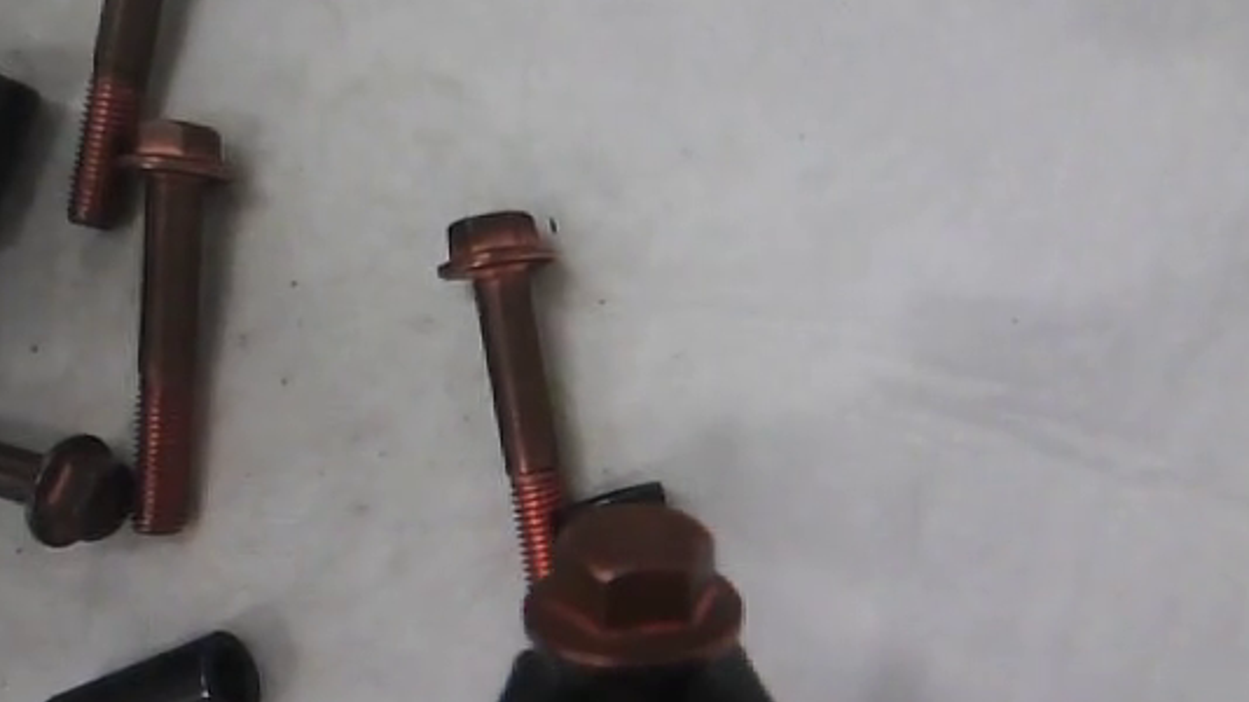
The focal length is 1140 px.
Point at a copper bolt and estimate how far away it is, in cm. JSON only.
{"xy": [497, 251], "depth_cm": 19.1}
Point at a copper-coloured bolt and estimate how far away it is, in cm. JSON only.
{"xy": [178, 157], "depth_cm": 19.6}
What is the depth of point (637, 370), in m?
0.197
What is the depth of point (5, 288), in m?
0.213
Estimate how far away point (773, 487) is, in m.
0.194
